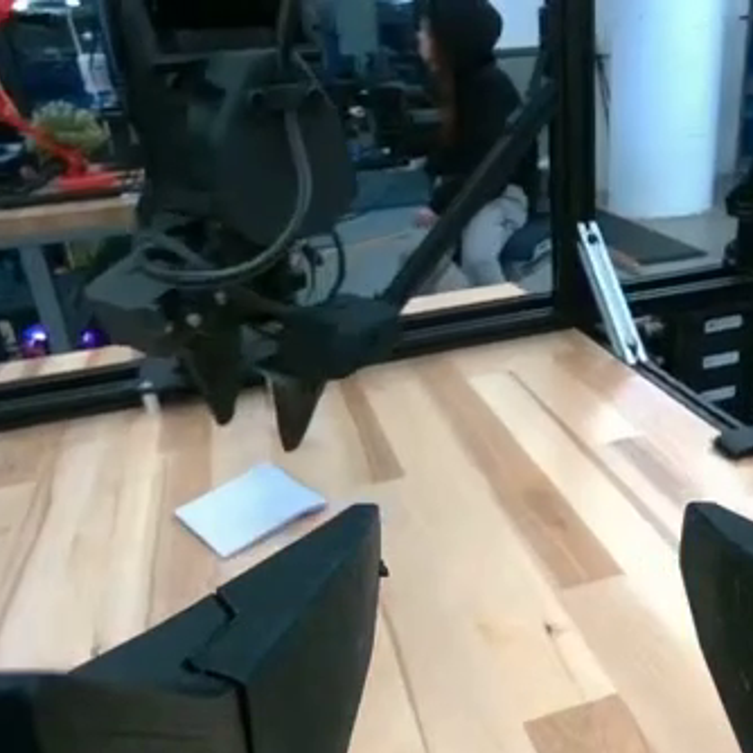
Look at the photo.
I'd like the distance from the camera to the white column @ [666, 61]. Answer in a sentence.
I'd say 4.332 meters.

